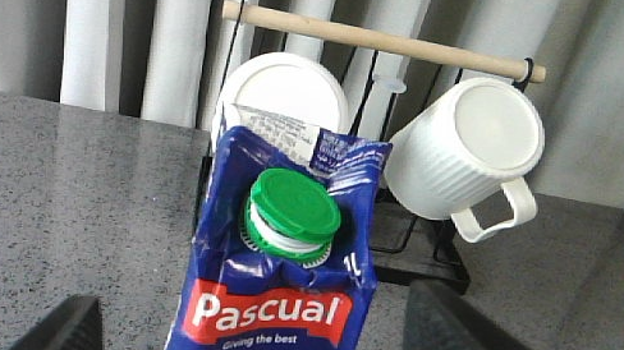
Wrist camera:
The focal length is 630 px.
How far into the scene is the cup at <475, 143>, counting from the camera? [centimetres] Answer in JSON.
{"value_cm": 41.8}
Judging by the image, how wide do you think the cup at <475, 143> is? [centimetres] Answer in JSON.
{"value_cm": 11.4}
